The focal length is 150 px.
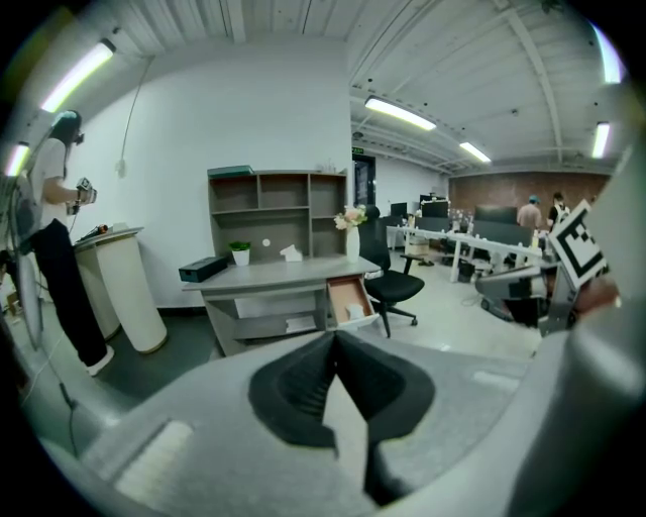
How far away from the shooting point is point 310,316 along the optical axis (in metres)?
1.05

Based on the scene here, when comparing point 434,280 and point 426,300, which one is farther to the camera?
point 434,280

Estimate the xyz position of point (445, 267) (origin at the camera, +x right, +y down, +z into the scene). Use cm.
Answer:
(240.9, 23.8, 269.2)

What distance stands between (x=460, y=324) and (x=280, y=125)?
2.28 m

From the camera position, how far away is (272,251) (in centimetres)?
103.7

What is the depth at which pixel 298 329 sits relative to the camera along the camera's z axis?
938 mm

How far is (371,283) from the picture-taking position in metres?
1.23

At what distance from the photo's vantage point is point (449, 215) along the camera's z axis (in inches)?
80.87

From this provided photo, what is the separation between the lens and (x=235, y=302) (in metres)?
1.00

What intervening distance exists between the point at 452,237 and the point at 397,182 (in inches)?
98.05

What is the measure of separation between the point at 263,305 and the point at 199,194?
913 mm

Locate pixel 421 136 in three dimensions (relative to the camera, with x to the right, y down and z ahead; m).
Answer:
(1.951, -2.509, 2.429)

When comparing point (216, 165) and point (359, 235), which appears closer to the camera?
point (216, 165)

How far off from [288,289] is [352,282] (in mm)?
364

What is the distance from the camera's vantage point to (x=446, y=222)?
80.02 inches

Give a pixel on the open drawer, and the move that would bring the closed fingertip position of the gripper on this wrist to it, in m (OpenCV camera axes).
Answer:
[350, 300], offset (0.110, 0.187, 0.681)

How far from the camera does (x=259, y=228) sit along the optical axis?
3.204 ft

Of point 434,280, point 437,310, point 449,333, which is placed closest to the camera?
point 449,333
